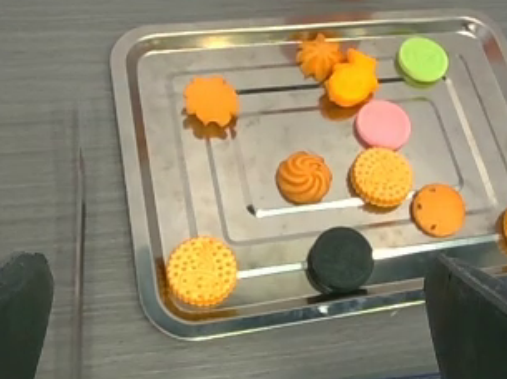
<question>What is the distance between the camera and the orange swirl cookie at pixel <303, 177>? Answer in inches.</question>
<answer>Somewhere near 19 inches.</answer>
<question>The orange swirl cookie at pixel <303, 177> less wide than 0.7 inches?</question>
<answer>No.</answer>
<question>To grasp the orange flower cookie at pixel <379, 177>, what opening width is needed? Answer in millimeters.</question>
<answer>Approximately 47 millimeters.</answer>
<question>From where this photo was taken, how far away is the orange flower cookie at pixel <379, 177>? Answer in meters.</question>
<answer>The camera is 0.50 meters from the orange flower cookie at pixel <379, 177>.</answer>
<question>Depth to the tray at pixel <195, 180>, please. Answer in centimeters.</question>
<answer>I'd estimate 49 centimeters.</answer>
